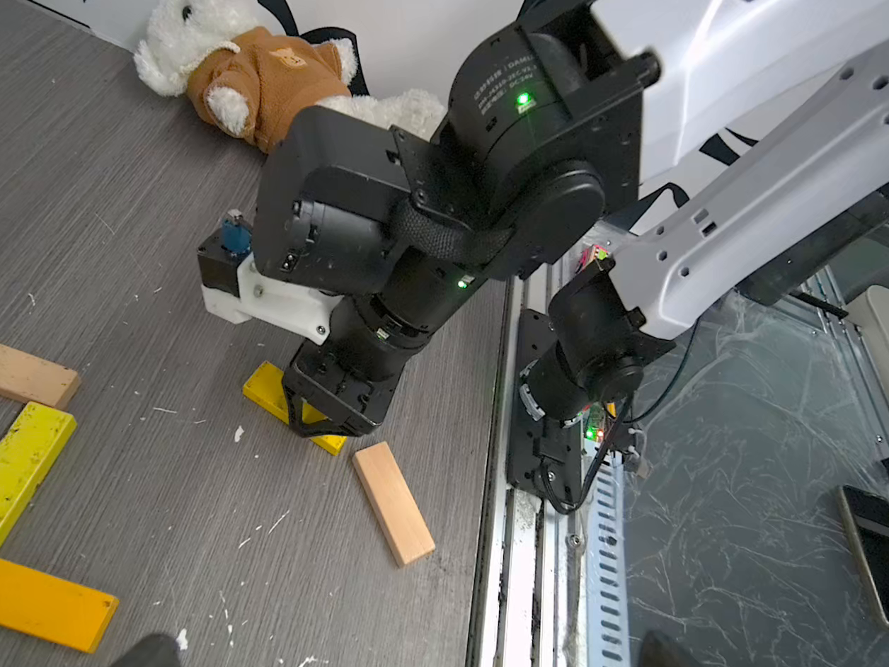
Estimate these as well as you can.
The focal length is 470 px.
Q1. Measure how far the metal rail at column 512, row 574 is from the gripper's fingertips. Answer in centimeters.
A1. I estimate 31.6 centimetres.

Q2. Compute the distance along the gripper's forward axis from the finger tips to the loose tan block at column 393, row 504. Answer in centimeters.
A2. 23.3 centimetres more.

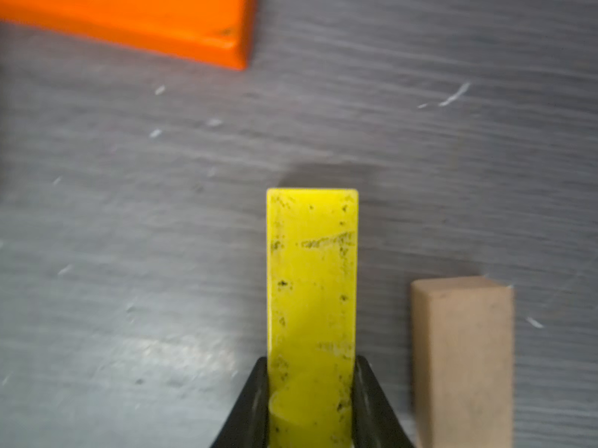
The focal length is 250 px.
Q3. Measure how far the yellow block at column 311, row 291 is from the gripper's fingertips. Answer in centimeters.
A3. I estimate 3.7 centimetres.

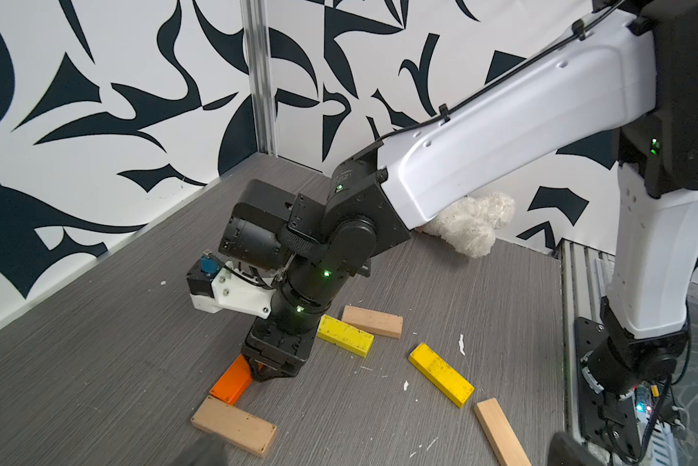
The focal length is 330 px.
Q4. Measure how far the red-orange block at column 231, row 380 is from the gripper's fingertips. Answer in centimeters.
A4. I estimate 36.5 centimetres.

